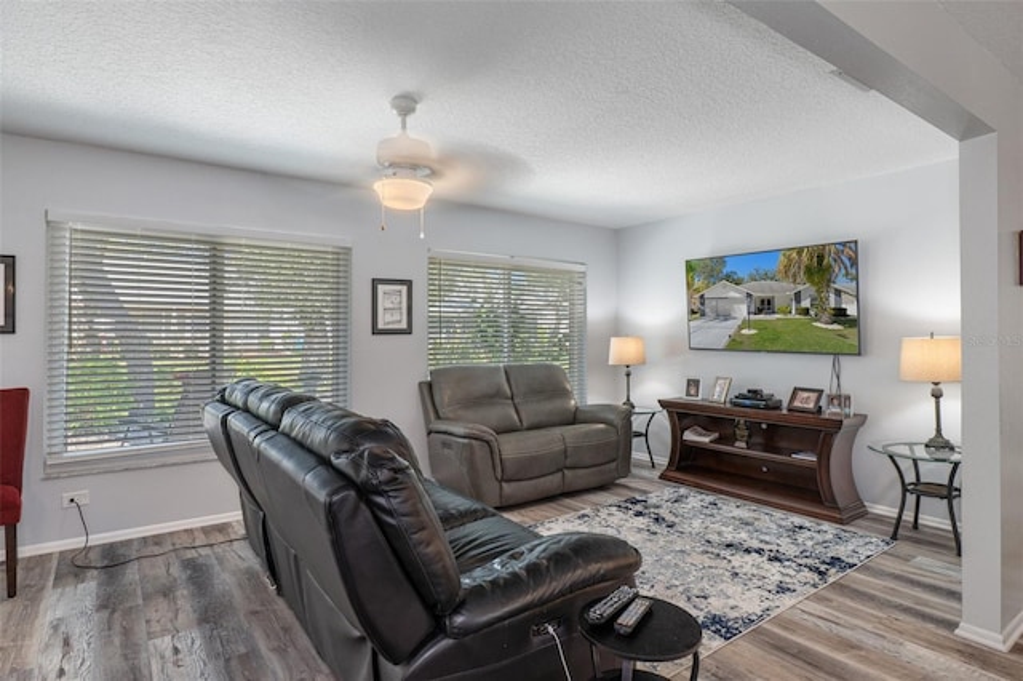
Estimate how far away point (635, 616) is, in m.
1.457
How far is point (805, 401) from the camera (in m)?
4.223
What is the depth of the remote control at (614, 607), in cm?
151.5
